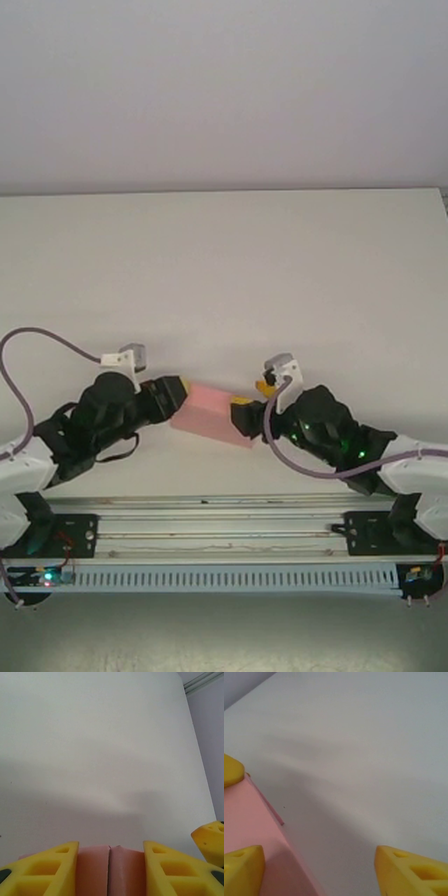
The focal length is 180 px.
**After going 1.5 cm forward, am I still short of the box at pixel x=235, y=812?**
yep

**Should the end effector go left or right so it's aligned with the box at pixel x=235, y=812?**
left

